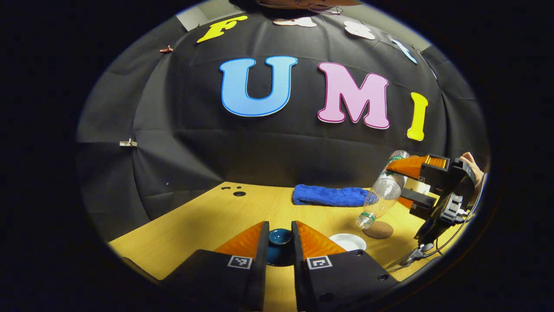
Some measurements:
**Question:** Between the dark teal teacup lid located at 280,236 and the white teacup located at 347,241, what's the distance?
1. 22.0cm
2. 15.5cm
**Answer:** 1. 22.0cm

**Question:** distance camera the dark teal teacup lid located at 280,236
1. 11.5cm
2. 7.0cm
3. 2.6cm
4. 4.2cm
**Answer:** 1. 11.5cm

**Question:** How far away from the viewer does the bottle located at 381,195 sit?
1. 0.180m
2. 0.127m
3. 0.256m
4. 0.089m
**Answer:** 1. 0.180m

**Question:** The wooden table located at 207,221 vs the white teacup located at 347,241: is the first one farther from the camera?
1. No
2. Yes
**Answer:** 2. Yes

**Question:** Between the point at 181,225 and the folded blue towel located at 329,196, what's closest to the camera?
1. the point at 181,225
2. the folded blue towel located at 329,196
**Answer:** 1. the point at 181,225

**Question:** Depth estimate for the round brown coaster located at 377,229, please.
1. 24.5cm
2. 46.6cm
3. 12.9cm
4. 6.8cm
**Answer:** 1. 24.5cm

